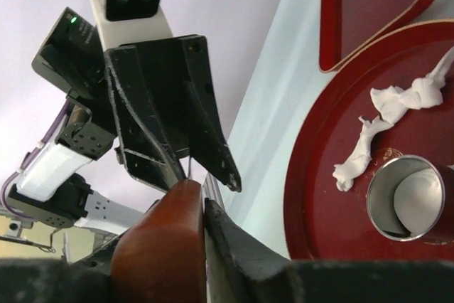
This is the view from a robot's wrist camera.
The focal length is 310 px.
> Looking at this frame, how far are the fingertips from the ragged white strip @ (393, 99)?
Approx. 27.8 centimeters
> In this wrist-cam shot, is the round red tray @ (438, 133) right of the fingers?
Yes
